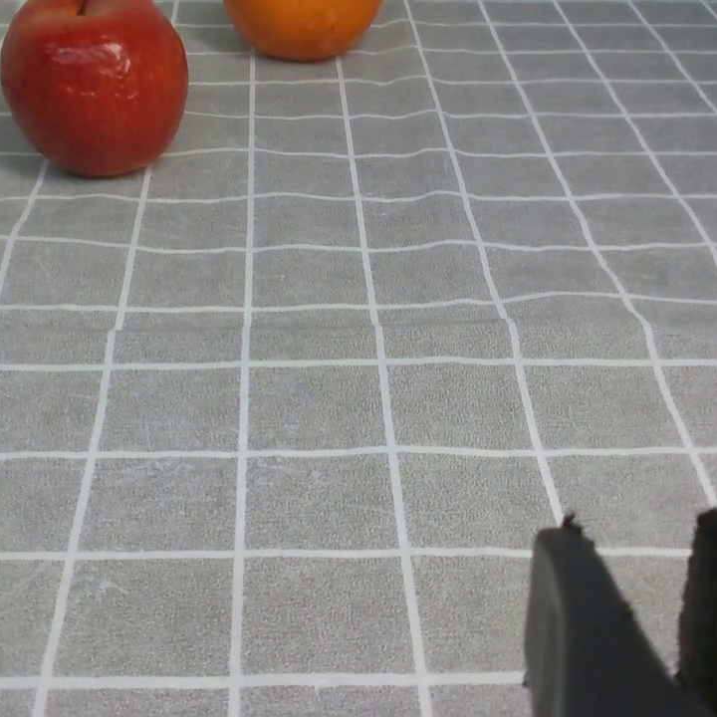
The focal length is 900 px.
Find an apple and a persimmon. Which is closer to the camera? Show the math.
Apple: pixel (92, 51), depth ≈ 36.9 cm
Persimmon: pixel (300, 31), depth ≈ 48.0 cm
Compare the depths: 36.9 < 48.0
Answer: apple
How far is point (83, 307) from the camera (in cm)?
34.4
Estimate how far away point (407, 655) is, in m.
0.236
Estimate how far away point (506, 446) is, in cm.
29.1
